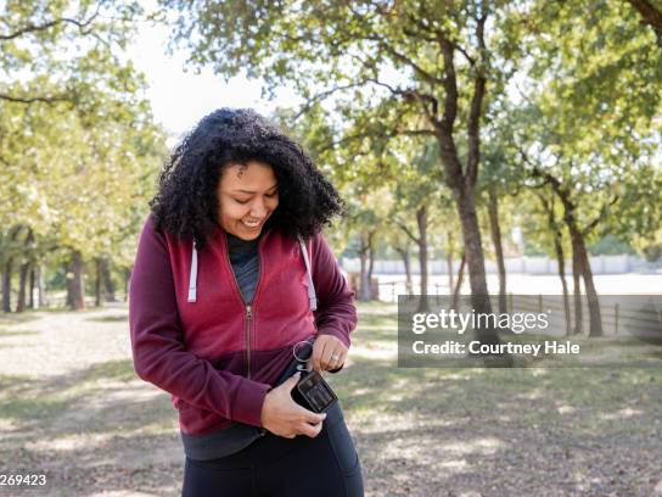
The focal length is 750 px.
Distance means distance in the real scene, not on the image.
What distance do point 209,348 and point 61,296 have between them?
81591mm

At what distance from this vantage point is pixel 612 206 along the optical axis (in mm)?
19484

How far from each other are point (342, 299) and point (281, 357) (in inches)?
13.7

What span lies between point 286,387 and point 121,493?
4921 millimetres

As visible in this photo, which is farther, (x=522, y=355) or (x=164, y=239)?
(x=522, y=355)

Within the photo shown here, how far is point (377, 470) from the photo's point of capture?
6480 mm

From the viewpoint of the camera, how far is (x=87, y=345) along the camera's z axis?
20813mm

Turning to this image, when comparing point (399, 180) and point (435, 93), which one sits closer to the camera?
point (435, 93)

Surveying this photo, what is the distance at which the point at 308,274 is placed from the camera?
1.96m

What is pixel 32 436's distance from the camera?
864 centimetres

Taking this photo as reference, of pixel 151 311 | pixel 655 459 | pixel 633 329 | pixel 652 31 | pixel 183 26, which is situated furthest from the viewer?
pixel 633 329

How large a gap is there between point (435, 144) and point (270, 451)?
58.4 feet

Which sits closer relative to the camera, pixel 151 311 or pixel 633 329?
pixel 151 311

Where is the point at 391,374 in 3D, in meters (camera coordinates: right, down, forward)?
(1.07, 2.23, 13.30)

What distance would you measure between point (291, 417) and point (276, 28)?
12.1 meters

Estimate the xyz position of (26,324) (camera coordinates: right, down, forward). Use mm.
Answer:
(-12114, 3023, 29813)

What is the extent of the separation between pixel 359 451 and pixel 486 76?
273 inches

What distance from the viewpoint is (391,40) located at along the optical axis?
13.4 m

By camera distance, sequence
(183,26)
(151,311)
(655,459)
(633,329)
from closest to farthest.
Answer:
(151,311) → (655,459) → (183,26) → (633,329)

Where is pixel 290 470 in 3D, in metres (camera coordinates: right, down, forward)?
(-0.10, 0.53, 1.79)

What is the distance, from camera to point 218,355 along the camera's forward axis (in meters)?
1.78

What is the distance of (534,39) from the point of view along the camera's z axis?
45.8 ft

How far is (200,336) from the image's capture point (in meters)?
1.78
